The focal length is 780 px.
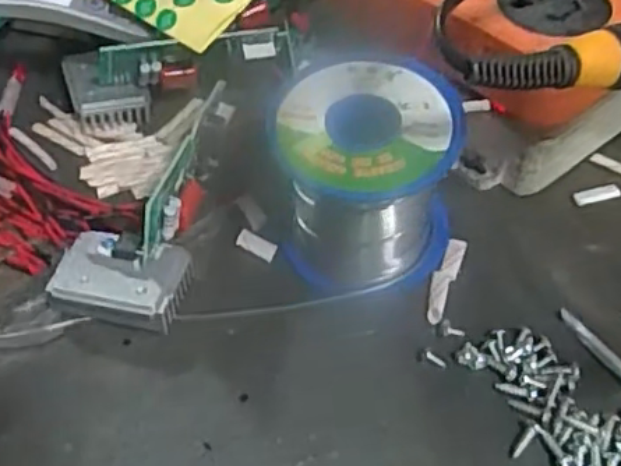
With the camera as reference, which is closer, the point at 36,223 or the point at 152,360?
the point at 152,360

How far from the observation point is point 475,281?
29.7 cm

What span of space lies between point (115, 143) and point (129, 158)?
0.042 feet

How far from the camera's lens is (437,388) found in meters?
0.27

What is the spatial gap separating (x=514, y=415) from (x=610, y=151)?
142mm

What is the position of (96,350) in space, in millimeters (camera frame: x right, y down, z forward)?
(-76, 42, 279)

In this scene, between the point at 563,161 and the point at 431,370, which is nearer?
the point at 431,370

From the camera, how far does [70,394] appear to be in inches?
10.58

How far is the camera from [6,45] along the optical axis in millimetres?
400

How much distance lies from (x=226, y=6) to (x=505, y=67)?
0.16m

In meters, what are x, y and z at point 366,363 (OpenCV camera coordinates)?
(0.020, 0.046, 0.275)

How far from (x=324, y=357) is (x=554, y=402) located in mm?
80

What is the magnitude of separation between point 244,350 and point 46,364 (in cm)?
7.0

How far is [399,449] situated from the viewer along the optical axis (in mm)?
254

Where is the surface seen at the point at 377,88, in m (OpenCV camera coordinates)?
(0.023, -0.050, 0.272)

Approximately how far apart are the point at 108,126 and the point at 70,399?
0.14m

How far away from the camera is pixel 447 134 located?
25.9 centimetres

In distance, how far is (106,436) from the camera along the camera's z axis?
25.9cm

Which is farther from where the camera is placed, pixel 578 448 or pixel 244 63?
pixel 244 63

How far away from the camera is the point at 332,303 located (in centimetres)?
29.0

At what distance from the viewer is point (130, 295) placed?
0.28 metres

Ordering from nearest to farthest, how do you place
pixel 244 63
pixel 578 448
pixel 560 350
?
pixel 578 448
pixel 560 350
pixel 244 63

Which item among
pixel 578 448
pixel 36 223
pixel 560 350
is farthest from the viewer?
pixel 36 223
